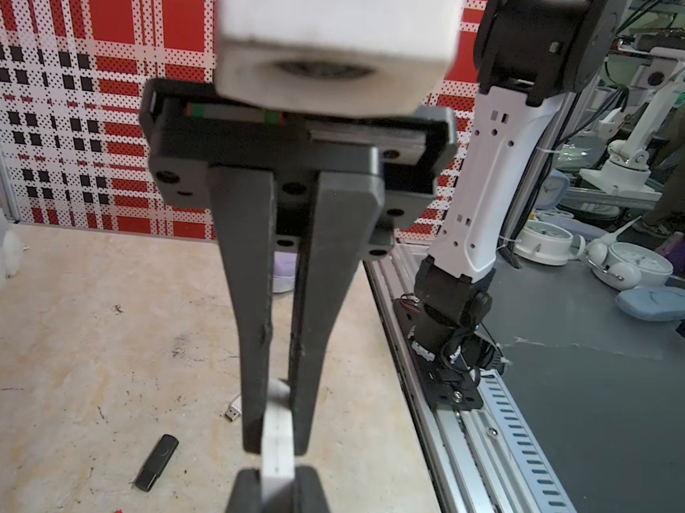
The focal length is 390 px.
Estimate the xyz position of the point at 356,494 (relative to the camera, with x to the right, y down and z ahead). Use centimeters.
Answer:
(1.1, 22.8, 40.3)

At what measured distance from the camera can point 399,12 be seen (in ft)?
0.162

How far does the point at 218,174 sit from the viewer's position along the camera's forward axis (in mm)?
113

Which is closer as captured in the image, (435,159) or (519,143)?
(435,159)

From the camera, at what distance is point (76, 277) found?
0.557 metres

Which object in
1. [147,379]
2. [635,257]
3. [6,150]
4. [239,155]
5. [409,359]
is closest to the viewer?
[239,155]

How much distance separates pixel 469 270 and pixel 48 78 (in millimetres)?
728

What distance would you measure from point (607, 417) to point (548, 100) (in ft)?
1.331

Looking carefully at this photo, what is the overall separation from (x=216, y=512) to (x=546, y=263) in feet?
2.578

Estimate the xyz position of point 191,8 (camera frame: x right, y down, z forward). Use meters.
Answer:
(-0.243, -0.371, 0.603)

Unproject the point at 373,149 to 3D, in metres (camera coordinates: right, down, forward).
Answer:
(0.008, -0.031, 0.125)

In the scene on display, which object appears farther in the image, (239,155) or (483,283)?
(483,283)

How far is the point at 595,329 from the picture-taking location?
73.1 centimetres

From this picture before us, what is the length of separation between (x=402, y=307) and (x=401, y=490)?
0.273 metres

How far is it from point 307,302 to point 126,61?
2.274 feet

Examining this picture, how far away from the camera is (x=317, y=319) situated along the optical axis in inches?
4.73

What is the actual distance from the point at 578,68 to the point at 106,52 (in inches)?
25.82

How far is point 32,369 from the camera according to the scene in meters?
0.413

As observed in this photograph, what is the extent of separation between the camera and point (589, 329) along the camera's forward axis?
72.7 cm

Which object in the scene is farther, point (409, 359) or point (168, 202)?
point (409, 359)

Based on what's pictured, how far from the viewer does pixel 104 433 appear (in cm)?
37.8

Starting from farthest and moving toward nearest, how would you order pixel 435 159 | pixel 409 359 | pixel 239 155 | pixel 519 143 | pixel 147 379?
pixel 409 359 → pixel 147 379 → pixel 519 143 → pixel 435 159 → pixel 239 155

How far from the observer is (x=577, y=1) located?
35.2 cm
